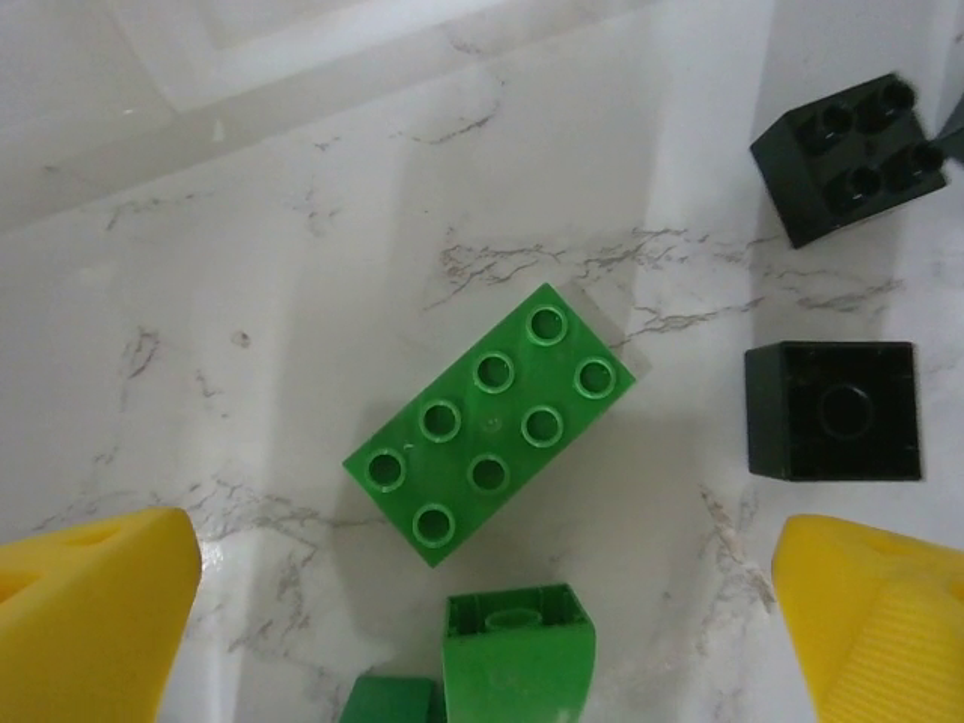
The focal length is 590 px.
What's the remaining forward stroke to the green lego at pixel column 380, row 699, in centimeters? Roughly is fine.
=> 1 cm
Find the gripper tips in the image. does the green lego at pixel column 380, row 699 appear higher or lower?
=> Lower
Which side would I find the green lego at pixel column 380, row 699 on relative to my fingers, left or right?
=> Left
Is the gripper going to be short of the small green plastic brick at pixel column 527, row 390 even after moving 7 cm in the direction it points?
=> Nope
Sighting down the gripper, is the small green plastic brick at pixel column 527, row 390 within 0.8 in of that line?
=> Yep
